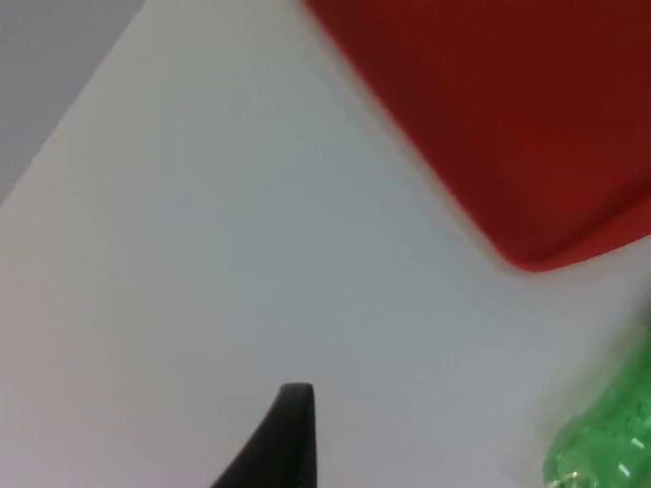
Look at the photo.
Which is at a greater distance from the camera, pixel (449, 368) or pixel (270, 82)? pixel (270, 82)
Looking at this photo, what's the depth of pixel (182, 382)? 455 mm
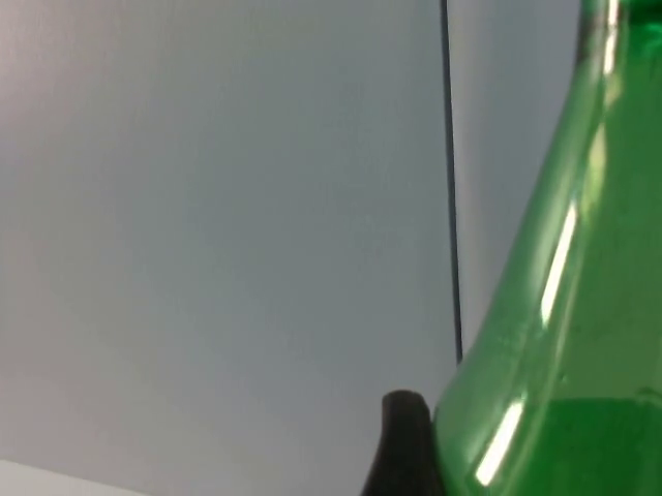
Which is at a greater distance from the camera, pixel (452, 193) or pixel (163, 347)? pixel (163, 347)
Looking at this photo, what's the depth of pixel (263, 429)? 357 mm
